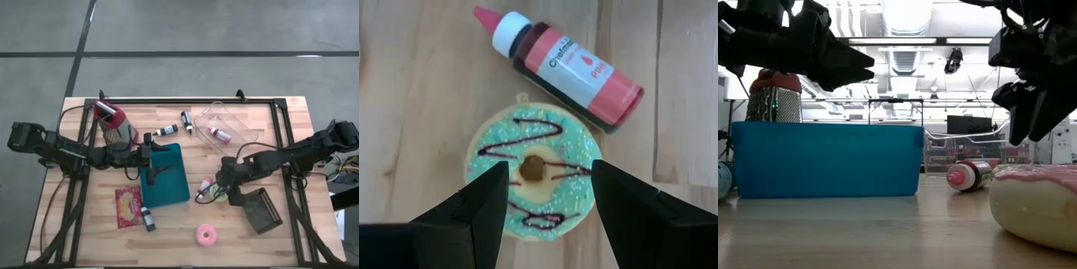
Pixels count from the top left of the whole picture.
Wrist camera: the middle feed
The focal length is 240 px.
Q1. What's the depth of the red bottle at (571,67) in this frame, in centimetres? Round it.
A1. 14 centimetres

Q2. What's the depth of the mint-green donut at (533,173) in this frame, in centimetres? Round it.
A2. 14 centimetres

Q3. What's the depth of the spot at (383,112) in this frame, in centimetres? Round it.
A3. 17 centimetres

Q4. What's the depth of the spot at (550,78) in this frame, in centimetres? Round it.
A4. 14 centimetres

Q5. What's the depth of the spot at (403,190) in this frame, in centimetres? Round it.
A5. 16 centimetres

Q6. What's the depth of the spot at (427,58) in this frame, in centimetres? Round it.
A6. 17 centimetres

